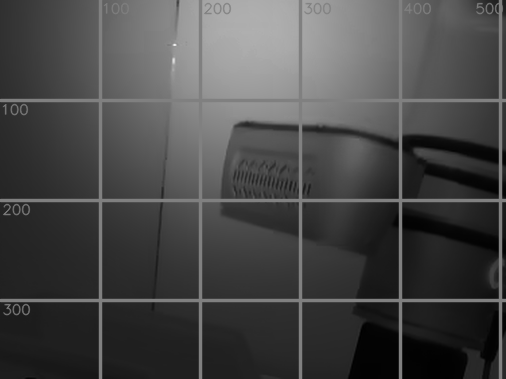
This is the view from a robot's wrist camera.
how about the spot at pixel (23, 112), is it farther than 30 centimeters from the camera yes
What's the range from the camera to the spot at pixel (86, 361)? about 50 centimeters
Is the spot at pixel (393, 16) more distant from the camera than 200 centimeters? no
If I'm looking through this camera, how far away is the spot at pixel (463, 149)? about 37 centimeters
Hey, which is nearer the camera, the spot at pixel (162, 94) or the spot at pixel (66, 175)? the spot at pixel (66, 175)
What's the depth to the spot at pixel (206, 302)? about 97 centimeters
